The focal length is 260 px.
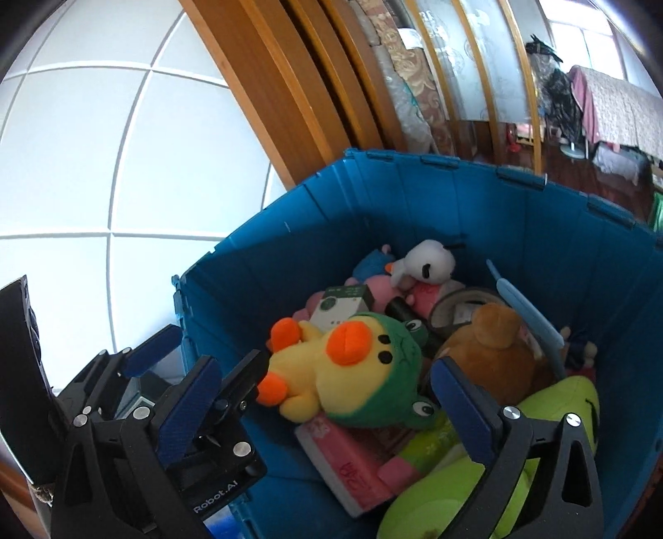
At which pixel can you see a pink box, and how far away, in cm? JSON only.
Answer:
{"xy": [352, 469], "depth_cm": 18.2}

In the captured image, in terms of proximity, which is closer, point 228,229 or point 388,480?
point 388,480

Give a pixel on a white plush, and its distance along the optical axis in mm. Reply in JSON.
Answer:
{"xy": [431, 261], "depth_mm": 309}

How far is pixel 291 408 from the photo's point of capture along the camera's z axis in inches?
8.32

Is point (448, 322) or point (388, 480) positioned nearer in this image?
point (388, 480)

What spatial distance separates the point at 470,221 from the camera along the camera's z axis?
29.6 cm

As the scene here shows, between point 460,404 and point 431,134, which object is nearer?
point 460,404

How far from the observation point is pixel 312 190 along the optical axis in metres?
0.44

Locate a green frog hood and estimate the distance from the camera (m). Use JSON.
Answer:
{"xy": [395, 377], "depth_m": 0.196}

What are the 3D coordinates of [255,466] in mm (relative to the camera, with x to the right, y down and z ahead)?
(-26, 66, 73)

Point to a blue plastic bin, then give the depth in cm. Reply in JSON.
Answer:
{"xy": [265, 274], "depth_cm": 44.4}

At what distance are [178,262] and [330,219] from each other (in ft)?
1.28

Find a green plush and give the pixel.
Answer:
(456, 489)

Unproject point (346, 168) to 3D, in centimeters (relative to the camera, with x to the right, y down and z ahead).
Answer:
(3.6, -21.5, 44.7)

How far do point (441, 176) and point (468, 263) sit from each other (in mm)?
136

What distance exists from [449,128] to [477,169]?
2.950ft

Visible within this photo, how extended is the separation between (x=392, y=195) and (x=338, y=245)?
149 millimetres

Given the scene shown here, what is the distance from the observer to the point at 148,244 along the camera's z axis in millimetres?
491

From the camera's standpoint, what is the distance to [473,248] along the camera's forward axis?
0.32 metres

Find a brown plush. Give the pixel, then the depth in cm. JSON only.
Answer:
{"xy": [493, 348], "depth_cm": 17.2}

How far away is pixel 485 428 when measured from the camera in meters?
0.06

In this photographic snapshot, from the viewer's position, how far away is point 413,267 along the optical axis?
32.8cm

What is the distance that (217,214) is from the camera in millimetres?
593
